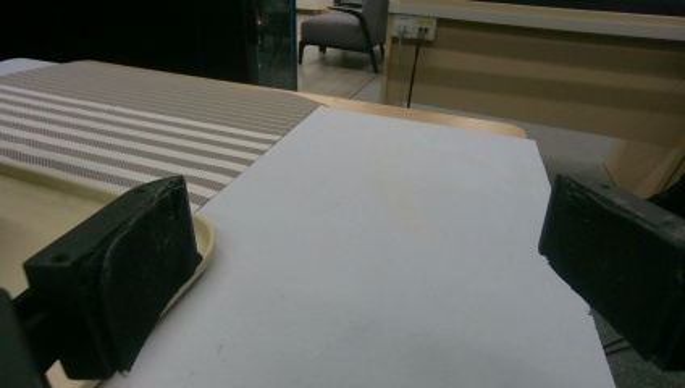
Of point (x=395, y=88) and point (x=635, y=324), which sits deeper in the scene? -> Point (x=395, y=88)
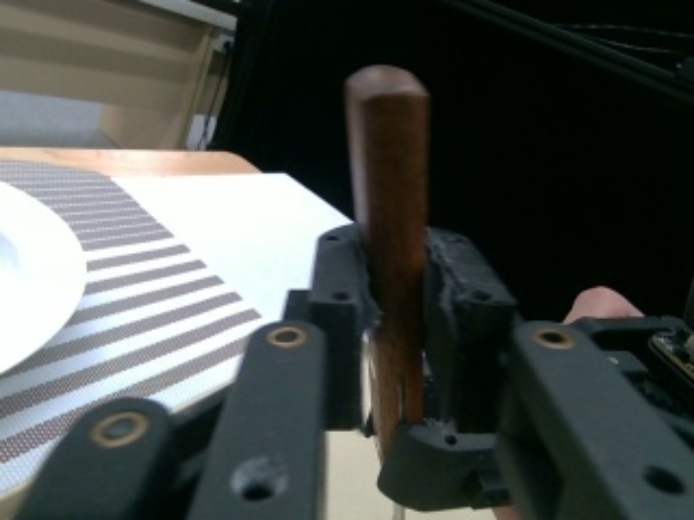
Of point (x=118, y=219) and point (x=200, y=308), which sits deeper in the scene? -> Point (x=118, y=219)
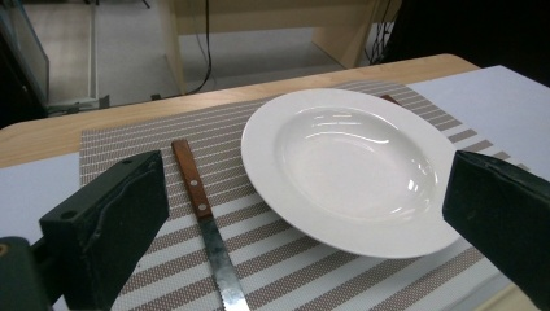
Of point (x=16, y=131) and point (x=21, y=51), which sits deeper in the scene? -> Point (x=21, y=51)
